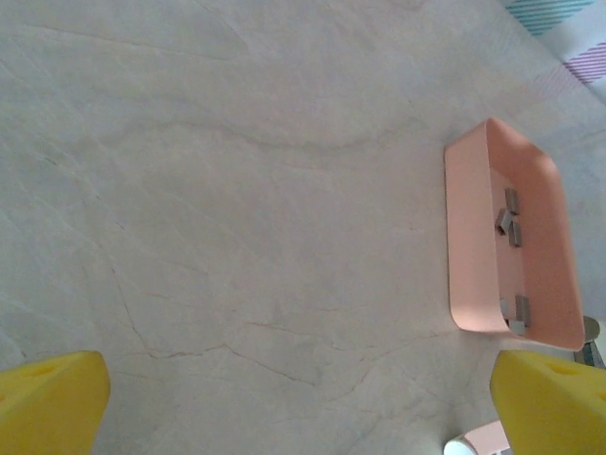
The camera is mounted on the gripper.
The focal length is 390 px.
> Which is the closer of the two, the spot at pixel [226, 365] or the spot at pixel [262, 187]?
spot at pixel [226, 365]
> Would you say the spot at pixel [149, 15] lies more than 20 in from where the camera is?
No.
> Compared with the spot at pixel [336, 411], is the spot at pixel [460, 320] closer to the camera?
No.
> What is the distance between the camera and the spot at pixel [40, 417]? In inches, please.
2.7
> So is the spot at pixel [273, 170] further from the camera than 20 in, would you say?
No.
